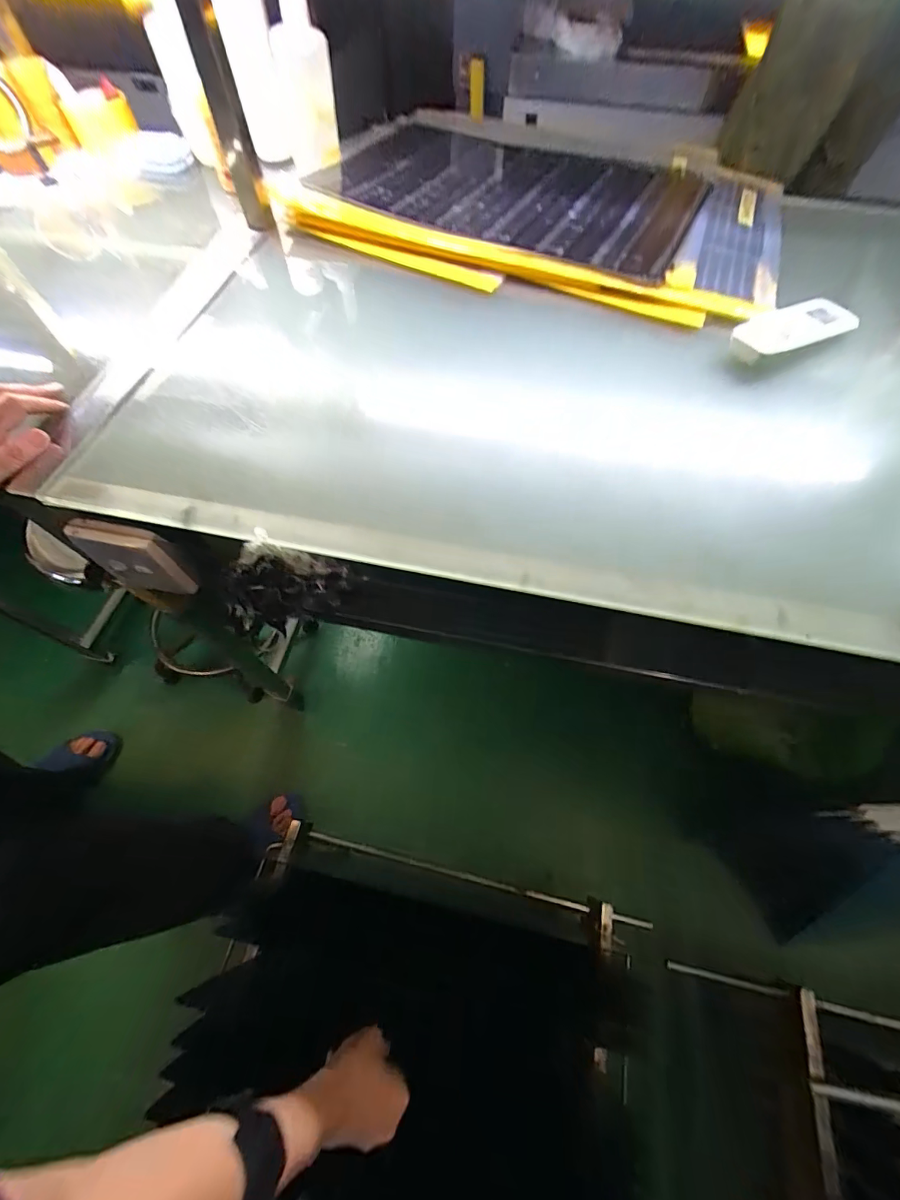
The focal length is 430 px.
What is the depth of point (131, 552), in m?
0.42
